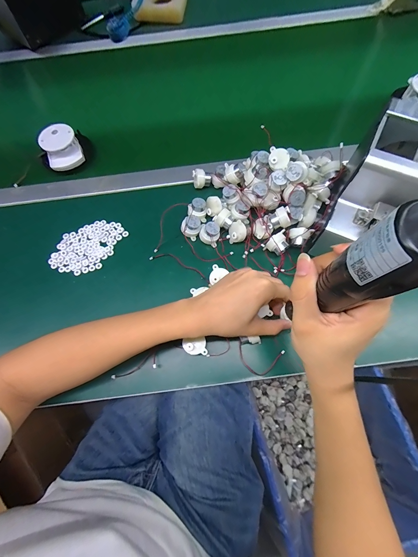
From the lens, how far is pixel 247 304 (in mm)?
294

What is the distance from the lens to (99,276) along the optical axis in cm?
40.6

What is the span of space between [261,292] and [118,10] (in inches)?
35.66

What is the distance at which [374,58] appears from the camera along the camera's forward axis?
0.689m

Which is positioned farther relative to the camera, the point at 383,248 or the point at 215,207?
the point at 215,207

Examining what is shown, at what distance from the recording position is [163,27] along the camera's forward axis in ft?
2.107

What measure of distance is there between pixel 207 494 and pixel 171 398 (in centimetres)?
14.6

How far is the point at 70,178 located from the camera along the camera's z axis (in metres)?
0.469

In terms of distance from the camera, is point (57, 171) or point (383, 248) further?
point (57, 171)

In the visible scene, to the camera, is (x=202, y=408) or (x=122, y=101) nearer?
(x=202, y=408)

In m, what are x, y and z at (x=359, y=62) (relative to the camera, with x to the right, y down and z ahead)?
(0.434, -0.620, 0.710)

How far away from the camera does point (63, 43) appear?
599 mm

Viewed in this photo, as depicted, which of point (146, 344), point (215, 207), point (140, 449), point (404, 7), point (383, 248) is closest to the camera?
point (383, 248)

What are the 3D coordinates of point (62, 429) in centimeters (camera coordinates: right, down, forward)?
(-46.6, 48.1, 78.5)

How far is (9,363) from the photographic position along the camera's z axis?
0.288 meters

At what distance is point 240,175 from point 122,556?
506 mm

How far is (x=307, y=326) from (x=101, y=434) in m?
0.429

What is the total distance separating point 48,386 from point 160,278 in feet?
0.659

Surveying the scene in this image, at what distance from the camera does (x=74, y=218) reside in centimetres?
43.8

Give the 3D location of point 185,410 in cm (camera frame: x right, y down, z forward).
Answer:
(-4.0, 22.3, 41.7)

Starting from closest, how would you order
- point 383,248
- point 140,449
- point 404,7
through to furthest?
point 383,248
point 140,449
point 404,7

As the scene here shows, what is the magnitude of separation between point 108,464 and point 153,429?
86 millimetres

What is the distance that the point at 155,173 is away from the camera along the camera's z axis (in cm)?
46.0
